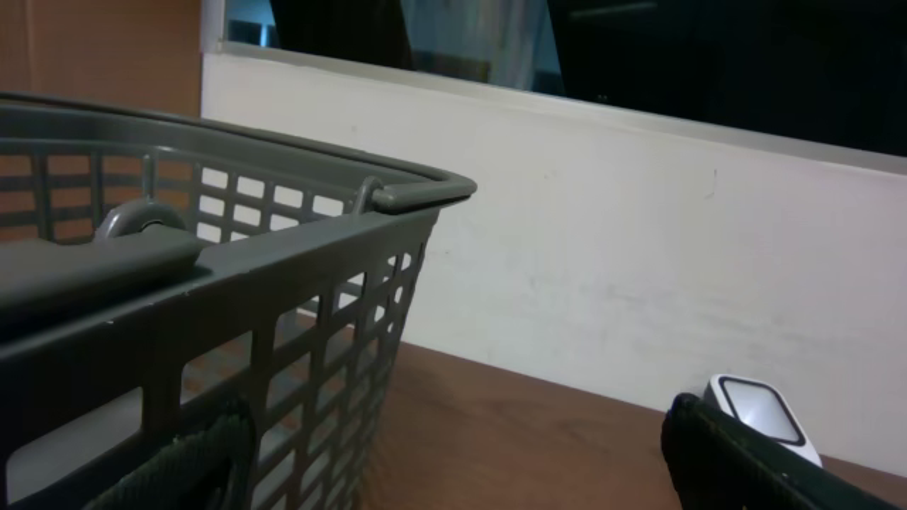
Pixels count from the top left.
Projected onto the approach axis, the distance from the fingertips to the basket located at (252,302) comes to 16 mm.
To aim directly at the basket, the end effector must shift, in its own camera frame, up.
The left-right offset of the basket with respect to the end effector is 44 mm left.
